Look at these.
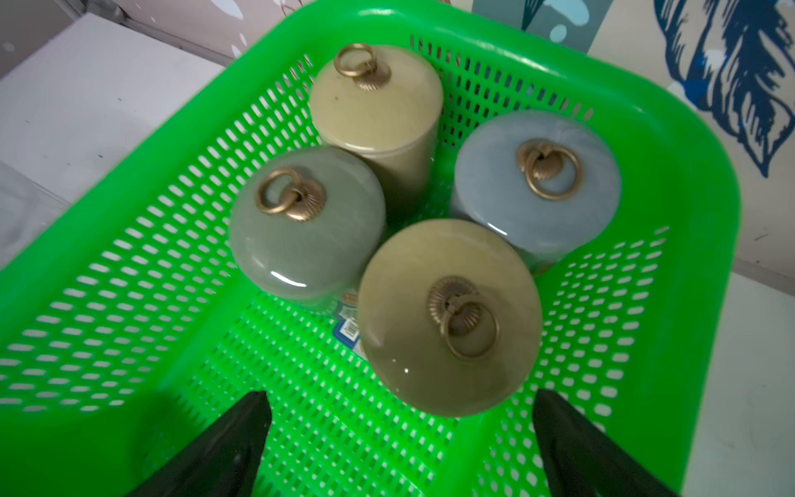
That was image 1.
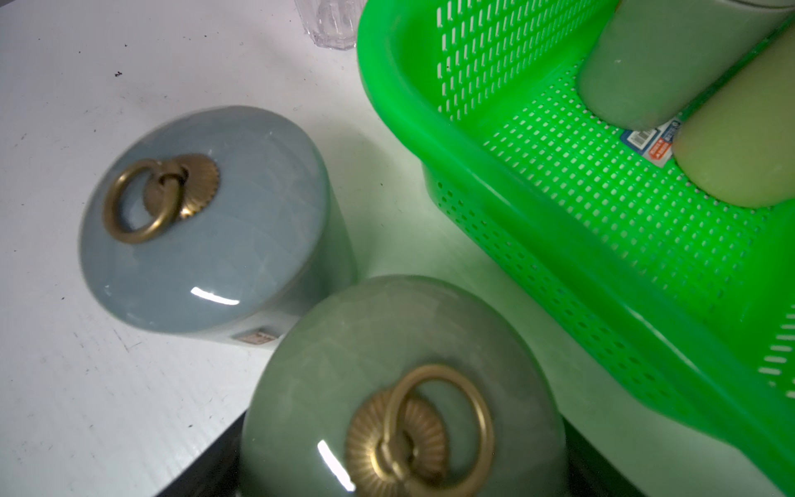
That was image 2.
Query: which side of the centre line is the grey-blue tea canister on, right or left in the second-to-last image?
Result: right
